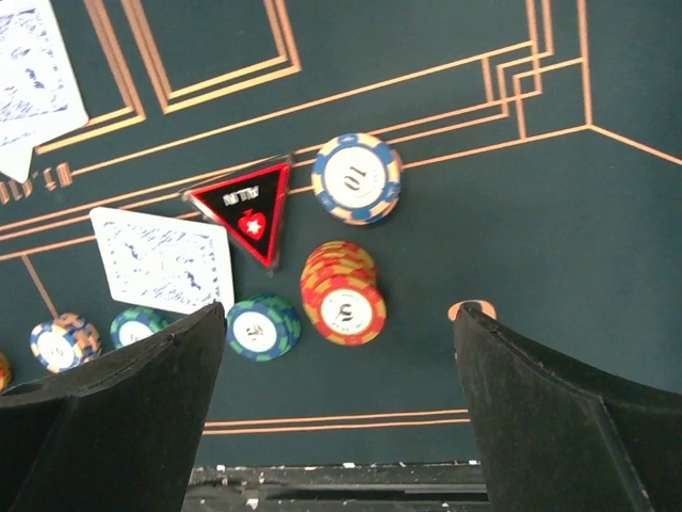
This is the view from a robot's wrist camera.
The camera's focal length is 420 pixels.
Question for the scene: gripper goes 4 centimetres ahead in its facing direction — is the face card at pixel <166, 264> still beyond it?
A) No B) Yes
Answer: B)
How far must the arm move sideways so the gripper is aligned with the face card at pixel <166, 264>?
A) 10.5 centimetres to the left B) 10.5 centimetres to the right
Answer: A)
